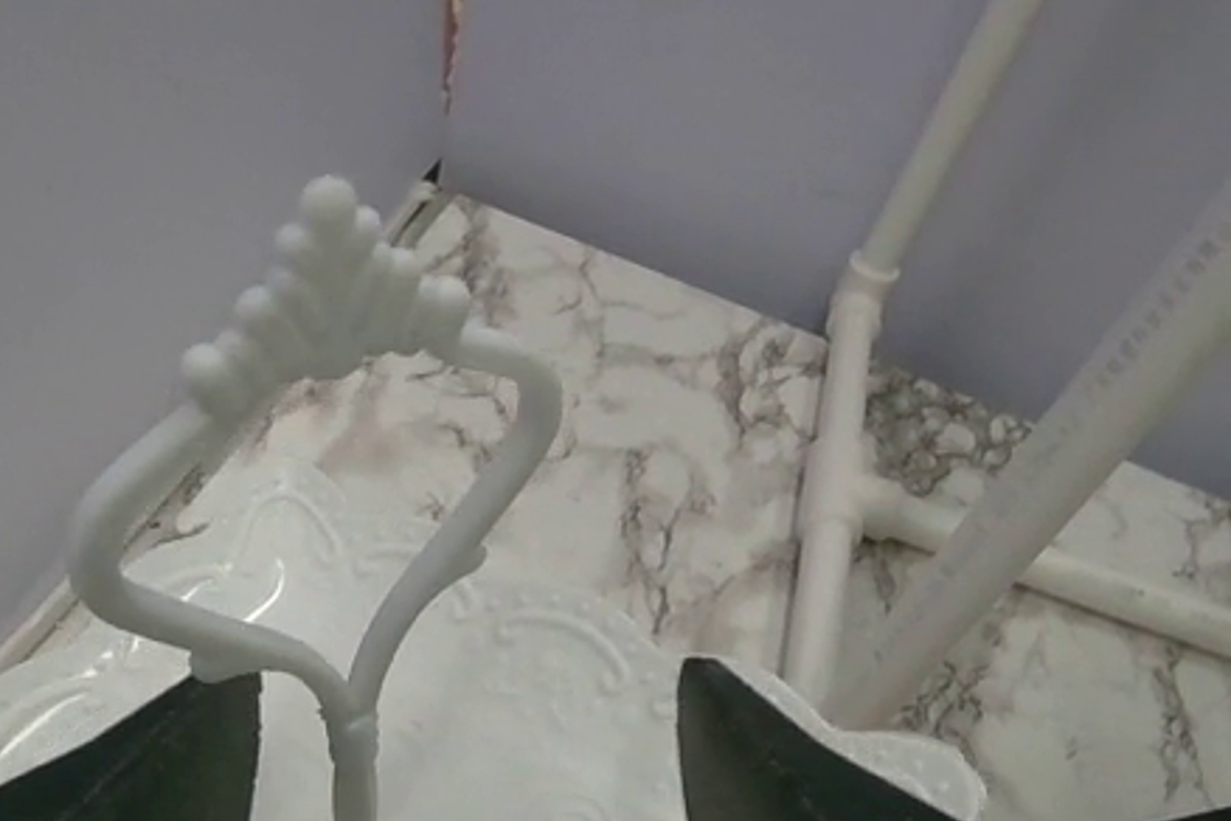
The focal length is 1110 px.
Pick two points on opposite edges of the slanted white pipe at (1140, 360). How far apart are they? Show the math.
True size ≈ 2.4 cm
Opposite edges: (1108, 335), (1181, 393)
Apparent size = √((1181 - 1108)² + (393 - 335)²) = 93 px
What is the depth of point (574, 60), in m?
0.705
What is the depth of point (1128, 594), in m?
0.588
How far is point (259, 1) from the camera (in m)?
0.502
